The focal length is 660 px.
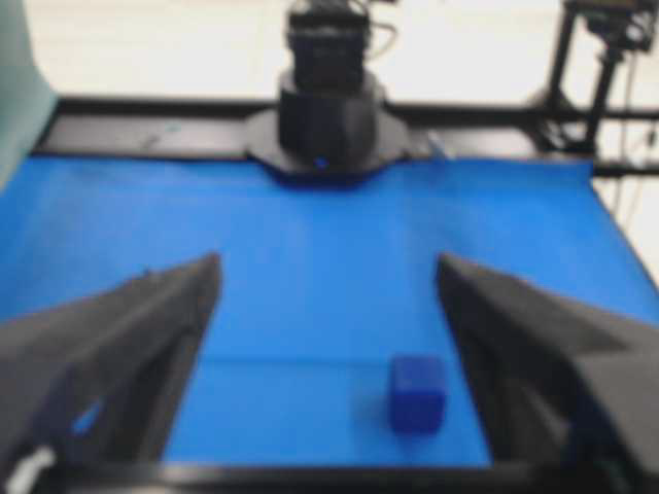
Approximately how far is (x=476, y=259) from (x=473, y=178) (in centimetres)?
14.9

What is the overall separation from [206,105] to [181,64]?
200.4 centimetres

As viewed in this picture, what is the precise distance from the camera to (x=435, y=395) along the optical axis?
452 millimetres

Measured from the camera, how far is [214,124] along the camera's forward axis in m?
0.897

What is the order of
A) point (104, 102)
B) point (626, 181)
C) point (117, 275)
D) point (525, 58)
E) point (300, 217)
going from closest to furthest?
point (117, 275)
point (300, 217)
point (626, 181)
point (104, 102)
point (525, 58)

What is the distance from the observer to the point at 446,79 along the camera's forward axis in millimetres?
2472

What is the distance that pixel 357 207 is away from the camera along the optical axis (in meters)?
0.722

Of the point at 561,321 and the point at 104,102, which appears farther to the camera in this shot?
the point at 104,102

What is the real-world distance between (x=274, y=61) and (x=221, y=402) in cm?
253.4

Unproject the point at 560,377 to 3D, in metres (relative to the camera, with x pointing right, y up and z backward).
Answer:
(0.035, -0.020, -0.095)

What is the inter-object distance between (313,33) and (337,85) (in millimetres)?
65

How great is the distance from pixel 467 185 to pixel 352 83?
17.8 centimetres

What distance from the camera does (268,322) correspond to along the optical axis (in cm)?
57.0

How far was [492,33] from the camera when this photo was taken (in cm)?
295.0

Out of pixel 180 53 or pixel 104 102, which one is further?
pixel 180 53

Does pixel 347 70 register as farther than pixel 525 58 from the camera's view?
No

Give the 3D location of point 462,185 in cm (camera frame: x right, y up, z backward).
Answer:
(16.8, 6.6, -76.1)

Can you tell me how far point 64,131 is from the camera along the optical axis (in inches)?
34.32

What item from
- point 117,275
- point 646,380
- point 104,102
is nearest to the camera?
point 646,380

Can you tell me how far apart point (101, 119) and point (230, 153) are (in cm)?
23.4

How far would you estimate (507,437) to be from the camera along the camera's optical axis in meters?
0.125

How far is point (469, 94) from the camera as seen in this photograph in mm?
2360

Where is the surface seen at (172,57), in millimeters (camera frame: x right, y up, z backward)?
(-638, 812, -2864)
